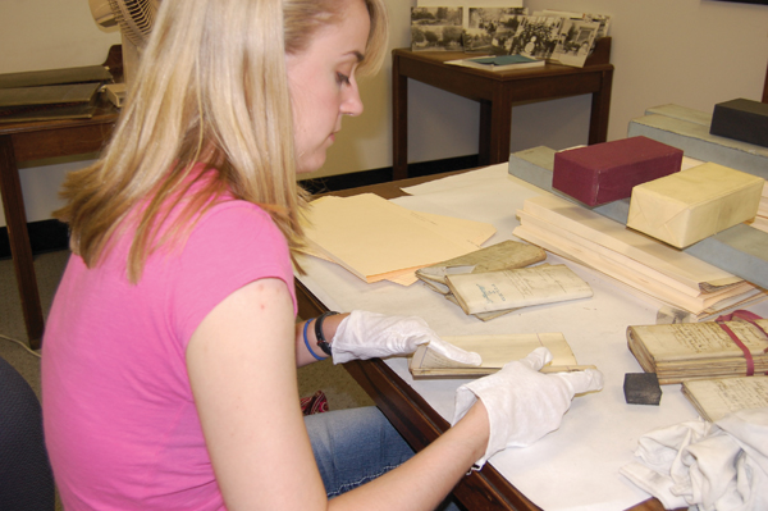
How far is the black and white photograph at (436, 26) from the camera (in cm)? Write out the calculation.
Edge pixels: (410, 28), (463, 28)
True size ~ 25.1 cm
Apparent size = 463 - 410 = 53 px
Focal length ~ 630 px
Distance = focal length * true size / apparent size = 630 * 25.1 / 53 = 298.4 cm
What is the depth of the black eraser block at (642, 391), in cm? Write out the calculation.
Edge pixels: (623, 388), (660, 388)
True size ~ 4.1 cm
Apparent size = 660 - 623 = 37 px
Distance = focal length * true size / apparent size = 630 * 4.1 / 37 = 69.8 cm
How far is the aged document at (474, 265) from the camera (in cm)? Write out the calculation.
Edge pixels: (426, 283), (538, 247)
True size ~ 18.4 cm
Apparent size = sqrt((538 - 426)**2 + (283 - 247)**2) = 118 px
Distance = focal length * true size / apparent size = 630 * 18.4 / 118 = 98.2 cm
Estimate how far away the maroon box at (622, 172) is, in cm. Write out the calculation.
Edge pixels: (552, 183), (682, 157)
True size ~ 19.8 cm
Apparent size = sqrt((682 - 552)**2 + (183 - 157)**2) = 133 px
Distance = focal length * true size / apparent size = 630 * 19.8 / 133 = 93.8 cm
